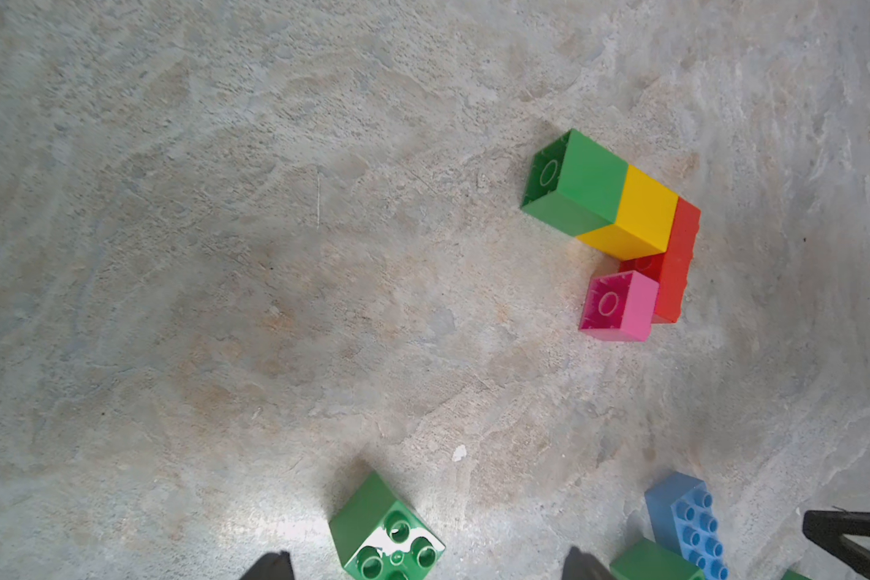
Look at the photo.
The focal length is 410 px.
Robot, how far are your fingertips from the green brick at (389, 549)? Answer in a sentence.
It measures 7.2cm.
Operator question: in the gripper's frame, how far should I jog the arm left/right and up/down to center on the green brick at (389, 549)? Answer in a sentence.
It's 1.5cm left and 5.3cm down in the gripper's frame.
